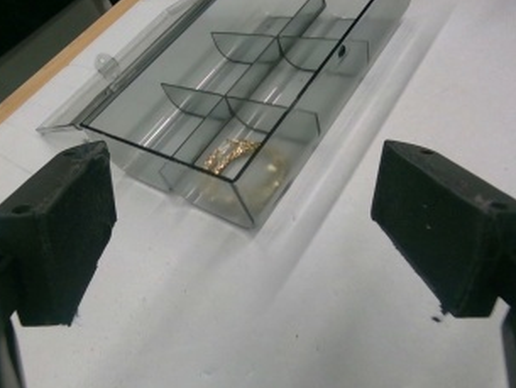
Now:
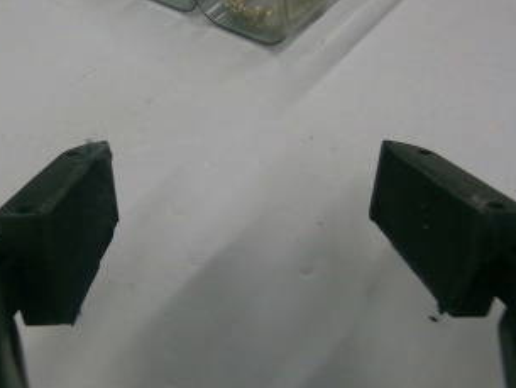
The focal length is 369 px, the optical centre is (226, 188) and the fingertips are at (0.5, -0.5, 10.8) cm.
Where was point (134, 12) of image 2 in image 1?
[121, 193]
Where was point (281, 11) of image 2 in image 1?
[250, 194]
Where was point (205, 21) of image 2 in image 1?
[185, 201]
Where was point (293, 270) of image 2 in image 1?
out of view
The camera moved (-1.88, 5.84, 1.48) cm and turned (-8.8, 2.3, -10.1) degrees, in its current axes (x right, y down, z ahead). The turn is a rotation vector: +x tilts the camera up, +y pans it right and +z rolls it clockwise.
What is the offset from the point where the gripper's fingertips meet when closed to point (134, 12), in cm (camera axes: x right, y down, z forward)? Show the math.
In image 1: (121, 193)
Lens distortion: small
Corrected for the turn = (121, 193) rotated by (8.8, -2.3, 10.1) degrees = (109, 116)
Parallax in y = 116 - 12 = 104 px
Pixels from centre = 116 - 188 = -72 px
Depth = (focal length * move down - pixels from centre * move ahead) / parallax = (369 * 5.84 - (-72) * 1.48) / 104 = (2154.96 - (-106.56)) / 104 = 2261.52 / 104 = 21.7 cm
Right of the camera = (x - centre x) * depth / focal length = (134 - 226) * 21.7 / 369 = -5.4 cm
Down from the camera = (y - centre y) * depth / focal length = (12 - 188) * 21.7 / 369 = -10.4 cm
From the fingertips = (right, down, depth) - fingertips = (-5.4, -10.4, 21.7) - (0.5, -0.5, 10.8) = (-5.9, -9.9, 10.9) cm
Would closing now pinch that exact spot? no
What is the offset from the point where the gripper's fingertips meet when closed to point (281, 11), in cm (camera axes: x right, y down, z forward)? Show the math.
In image 1: (250, 194)
Lens distortion: small
Corrected for the turn = (250, 194) rotated by (8.8, -2.3, 10.1) degrees = (239, 140)
Parallax in y = 140 - 11 = 129 px
Pixels from centre = 140 - 188 = -48 px
Depth = (focal length * move down - pixels from centre * move ahead) / parallax = (369 * 5.84 - (-48) * 1.48) / 129 = (2154.96 - (-71.04)) / 129 = 2226 / 129 = 17.3 cm
Right of the camera = (x - centre x) * depth / focal length = (281 - 226) * 17.3 / 369 = 2.6 cm
Down from the camera = (y - centre y) * depth / focal length = (11 - 188) * 17.3 / 369 = -8.3 cm
From the fingertips = (right, down, depth) - fingertips = (2.6, -8.3, 17.3) - (0.5, -0.5, 10.8) = (2.1, -7.8, 6.5) cm
Would closing now pinch that exact spot? no
